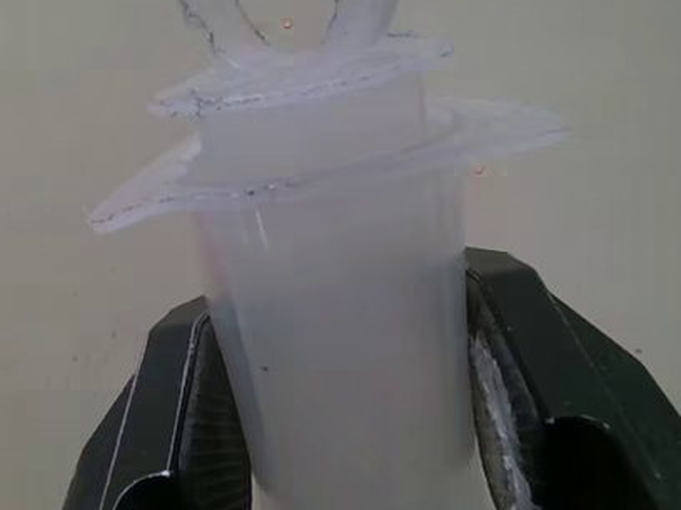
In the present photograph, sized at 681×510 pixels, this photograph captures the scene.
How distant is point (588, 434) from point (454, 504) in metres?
0.027

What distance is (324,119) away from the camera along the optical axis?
69mm

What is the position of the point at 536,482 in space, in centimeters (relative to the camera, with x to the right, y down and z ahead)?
(1.9, 2.2, 6.6)

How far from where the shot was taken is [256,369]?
3.06 inches

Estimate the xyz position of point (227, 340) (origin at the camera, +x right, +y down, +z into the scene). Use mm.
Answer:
(-13, 10, 78)

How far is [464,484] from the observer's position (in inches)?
3.31

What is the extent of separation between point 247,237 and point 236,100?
0.015m

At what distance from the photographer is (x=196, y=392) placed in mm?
68

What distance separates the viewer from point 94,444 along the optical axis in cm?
6.4

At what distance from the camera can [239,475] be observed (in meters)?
0.077

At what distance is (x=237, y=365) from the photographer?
7.8 centimetres

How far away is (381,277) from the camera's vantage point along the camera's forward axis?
0.074 metres

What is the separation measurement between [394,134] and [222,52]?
20 mm

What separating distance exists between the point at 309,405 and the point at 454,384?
1.8 cm

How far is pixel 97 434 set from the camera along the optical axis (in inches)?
2.57

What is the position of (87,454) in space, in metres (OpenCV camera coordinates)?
(-0.025, 0.020, 0.064)
